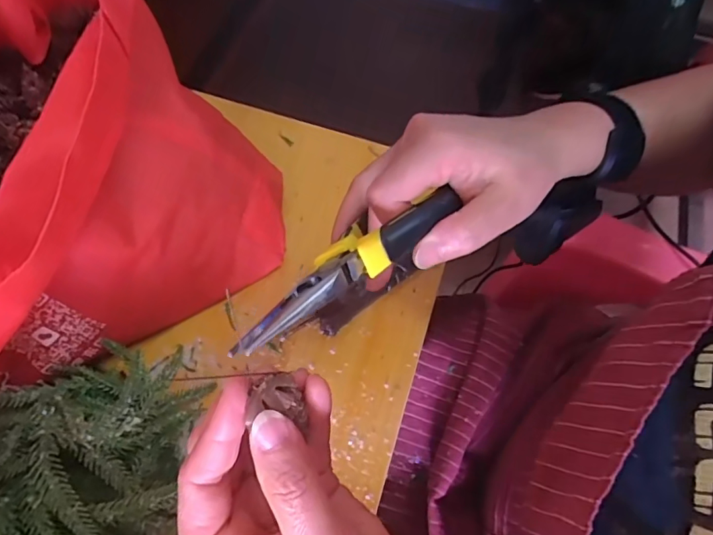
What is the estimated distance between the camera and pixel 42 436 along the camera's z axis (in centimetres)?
25.9

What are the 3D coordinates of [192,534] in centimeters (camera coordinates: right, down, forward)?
(-5.7, 9.3, 16.9)

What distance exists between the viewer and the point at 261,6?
0.670 metres

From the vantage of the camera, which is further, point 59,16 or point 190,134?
point 59,16

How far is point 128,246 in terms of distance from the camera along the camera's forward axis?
0.292 metres

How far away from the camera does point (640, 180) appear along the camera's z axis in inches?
12.61

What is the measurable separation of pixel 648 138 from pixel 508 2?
12.96 inches

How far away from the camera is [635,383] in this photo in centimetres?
22.5

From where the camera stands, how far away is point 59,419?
0.880 feet

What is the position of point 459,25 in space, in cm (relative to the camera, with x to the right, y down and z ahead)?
(12.3, -29.0, 58.9)

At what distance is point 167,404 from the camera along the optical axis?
0.308 meters

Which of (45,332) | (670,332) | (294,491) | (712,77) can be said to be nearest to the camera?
(294,491)

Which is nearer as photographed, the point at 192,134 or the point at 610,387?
the point at 610,387

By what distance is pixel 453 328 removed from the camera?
17.21 inches

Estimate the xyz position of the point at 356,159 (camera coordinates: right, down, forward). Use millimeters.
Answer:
(0, -104, 472)

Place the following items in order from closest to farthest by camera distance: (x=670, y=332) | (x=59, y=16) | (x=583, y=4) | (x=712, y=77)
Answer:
(x=670, y=332), (x=712, y=77), (x=59, y=16), (x=583, y=4)

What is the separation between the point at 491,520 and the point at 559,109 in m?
0.292

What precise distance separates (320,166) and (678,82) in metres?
0.283

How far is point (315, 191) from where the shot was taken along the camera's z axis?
0.450 metres

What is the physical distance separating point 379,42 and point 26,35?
17.45 inches

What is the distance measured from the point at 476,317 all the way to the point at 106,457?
307 millimetres

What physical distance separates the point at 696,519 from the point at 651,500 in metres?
0.019

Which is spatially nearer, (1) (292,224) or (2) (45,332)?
(2) (45,332)
